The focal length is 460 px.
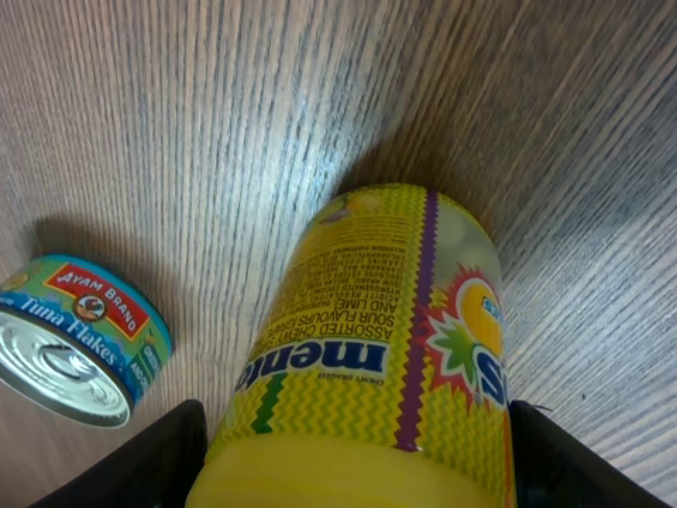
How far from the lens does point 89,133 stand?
14.7 cm

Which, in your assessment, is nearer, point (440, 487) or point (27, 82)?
point (440, 487)

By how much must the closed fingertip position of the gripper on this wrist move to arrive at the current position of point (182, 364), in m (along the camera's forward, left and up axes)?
(0.127, 0.078, -0.019)

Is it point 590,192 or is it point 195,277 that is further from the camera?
point 195,277

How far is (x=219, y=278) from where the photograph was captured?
6.81 inches

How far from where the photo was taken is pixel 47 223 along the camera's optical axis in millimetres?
185

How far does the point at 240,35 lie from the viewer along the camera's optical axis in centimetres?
11.1

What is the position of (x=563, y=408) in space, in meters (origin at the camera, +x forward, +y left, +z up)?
(0.159, -0.080, -0.055)

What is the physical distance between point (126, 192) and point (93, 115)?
28 mm

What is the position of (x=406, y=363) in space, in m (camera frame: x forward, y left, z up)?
(0.077, -0.012, -0.018)

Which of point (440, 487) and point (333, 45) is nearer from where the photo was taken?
point (440, 487)

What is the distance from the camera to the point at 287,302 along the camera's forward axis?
9.8 cm

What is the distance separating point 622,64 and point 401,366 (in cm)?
7.5

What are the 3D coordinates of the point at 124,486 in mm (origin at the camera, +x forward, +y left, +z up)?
(64, 29, -32)

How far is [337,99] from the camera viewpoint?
11.3cm

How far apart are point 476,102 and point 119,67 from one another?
0.097m

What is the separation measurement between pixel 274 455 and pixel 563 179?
0.292ft

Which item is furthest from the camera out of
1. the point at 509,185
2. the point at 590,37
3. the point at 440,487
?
the point at 509,185

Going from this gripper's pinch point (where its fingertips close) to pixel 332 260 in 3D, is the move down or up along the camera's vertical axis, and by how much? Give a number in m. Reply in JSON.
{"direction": "up", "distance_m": 0.033}

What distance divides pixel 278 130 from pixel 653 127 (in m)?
0.089

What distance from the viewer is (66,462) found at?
0.392 m

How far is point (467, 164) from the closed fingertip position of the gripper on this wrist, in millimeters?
67

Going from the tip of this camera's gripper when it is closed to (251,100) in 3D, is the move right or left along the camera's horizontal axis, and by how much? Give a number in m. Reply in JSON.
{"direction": "left", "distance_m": 0.026}

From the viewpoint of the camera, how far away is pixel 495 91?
100mm

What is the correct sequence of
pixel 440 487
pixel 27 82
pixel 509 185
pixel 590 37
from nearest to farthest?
1. pixel 440 487
2. pixel 590 37
3. pixel 509 185
4. pixel 27 82

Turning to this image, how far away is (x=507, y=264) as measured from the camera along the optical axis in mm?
128

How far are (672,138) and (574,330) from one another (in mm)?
63
